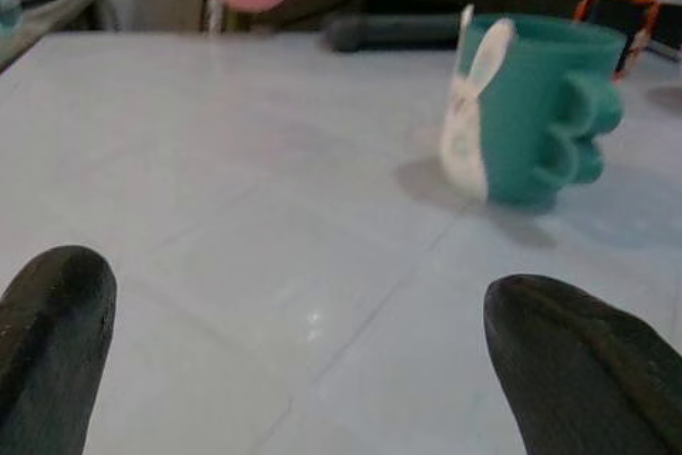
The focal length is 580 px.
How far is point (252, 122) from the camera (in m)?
0.437
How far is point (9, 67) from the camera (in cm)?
56.2
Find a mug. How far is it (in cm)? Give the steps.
Pixel: (534, 108)
Edges: (450, 97), (615, 126)
Apparent size = sqrt((615 - 450)^2 + (126 - 97)^2) = 168 px
True size ≈ 8.3 cm
Distance = focal length * true size / apparent size = 580 * 8.3 / 168 = 28.7 cm
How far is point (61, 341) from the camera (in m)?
0.076
